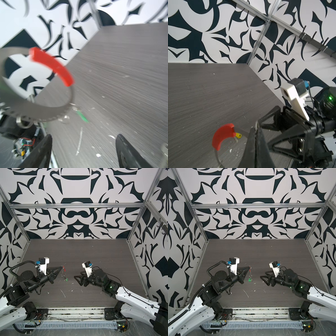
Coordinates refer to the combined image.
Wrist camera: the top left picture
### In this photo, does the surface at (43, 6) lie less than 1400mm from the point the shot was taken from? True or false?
True.

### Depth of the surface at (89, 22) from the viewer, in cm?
74.2cm.

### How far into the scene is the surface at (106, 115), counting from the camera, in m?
0.318m.

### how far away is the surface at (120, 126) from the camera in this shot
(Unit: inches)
10.9in.

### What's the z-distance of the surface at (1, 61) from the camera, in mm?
106mm.

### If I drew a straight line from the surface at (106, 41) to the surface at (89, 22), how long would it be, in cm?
27.1cm.

